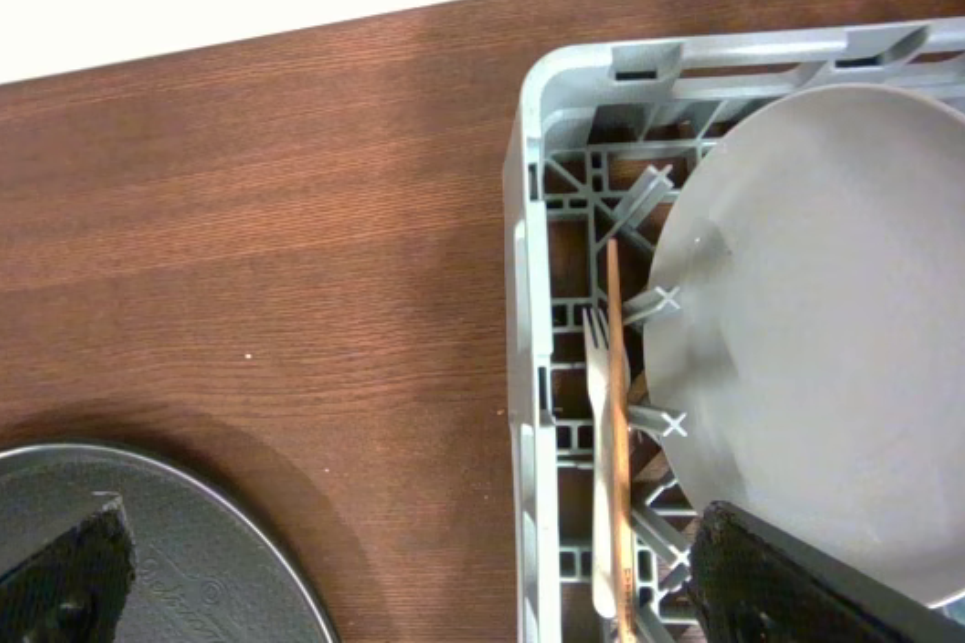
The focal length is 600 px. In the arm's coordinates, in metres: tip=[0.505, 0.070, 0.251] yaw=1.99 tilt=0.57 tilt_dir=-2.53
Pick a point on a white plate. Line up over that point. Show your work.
White plate: at (825, 358)
Spot straight below the gripper: (467, 430)
Error right in the picture ≈ 0.143 m
Error up in the picture ≈ 0.036 m
Picture right, in the arm's axes = (cos(yaw), sin(yaw)) = (cos(1.99), sin(1.99)) = (-0.407, 0.913)
Picture up, in the arm's axes = (-sin(yaw), cos(yaw)) = (-0.913, -0.407)
Move = error right · picture right + error up · picture up = 0.143 · (-0.407, 0.913) + 0.036 · (-0.913, -0.407) = (-0.091, 0.116) m
Target = tip + move = (0.505, 0.070) + (-0.091, 0.116) = (0.414, 0.186) m
Length of the move = √((-0.091)² + 0.116²) = 0.147 m
Lined up before moving (within 0.02 m)? 0.147 ≥ 0.02, so no
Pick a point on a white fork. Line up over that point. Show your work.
White fork: at (596, 338)
Spot straight below the gripper: (467, 430)
Error right in the picture ≈ 0.071 m
Error up in the picture ≈ 0.052 m
Picture right, in the arm's axes = (cos(yaw), sin(yaw)) = (cos(1.99), sin(1.99)) = (-0.407, 0.913)
Picture up, in the arm's axes = (-sin(yaw), cos(yaw)) = (-0.913, -0.407)
Move = error right · picture right + error up · picture up = 0.071 · (-0.407, 0.913) + 0.052 · (-0.913, -0.407) = (-0.076, 0.044) m
Target = tip + move = (0.505, 0.070) + (-0.076, 0.044) = (0.429, 0.114) m
Length of the move = √((-0.076)² + 0.044²) = 0.088 m
Lined up before moving (within 0.02 m)? 0.088 ≥ 0.02, so no
